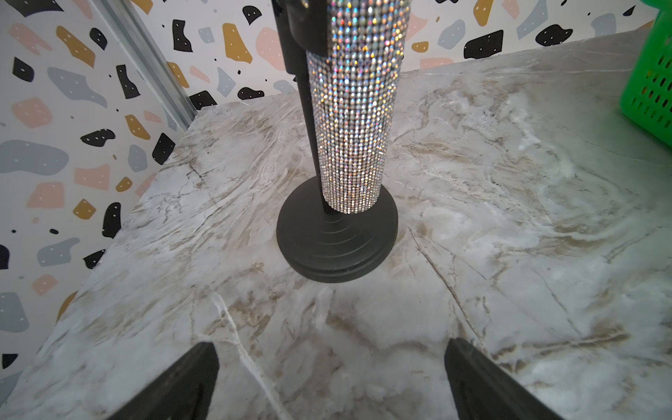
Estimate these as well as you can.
Distance of the point at column 467, row 251 from the lens?
=> 18.3 centimeters.
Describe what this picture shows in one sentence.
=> A sparkly, gem-covered cylindrical object is held on a stand with a round black base on a marble-look surface, with a speckled terrazzo-style wall behind it and part of a green container at the right.
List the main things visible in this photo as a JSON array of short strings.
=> ["rhinestone-covered cylinder", "round black base", "marble-patterned surface", "terrazzo-patterned wall", "green perforated container", "dark gripper fingers"]
Can you tell how far the point at column 383, row 185 is from the camera?
=> 22.5 centimeters.
From where the camera is, is the black round stand @ column 336, row 236 the more distant one compared to the point at column 234, row 126?
=> Nope.
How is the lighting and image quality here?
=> The lighting is soft and slightly dim, and the image is fairly clear with some visible noise.
